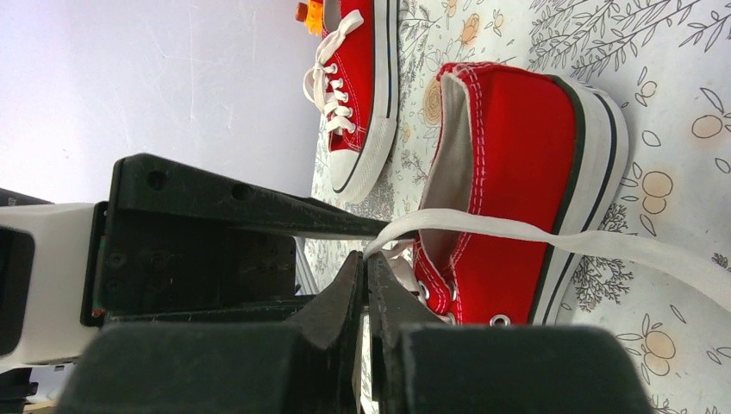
Question for the scene: gripper goes 10 cm ahead in its facing direction — is the shoe seen at [351, 79] still beyond it? True or false?
True
Gripper pointing at the shoe seen at [351, 79] with under 3.7 cm of offset from its axis? True or false?
False
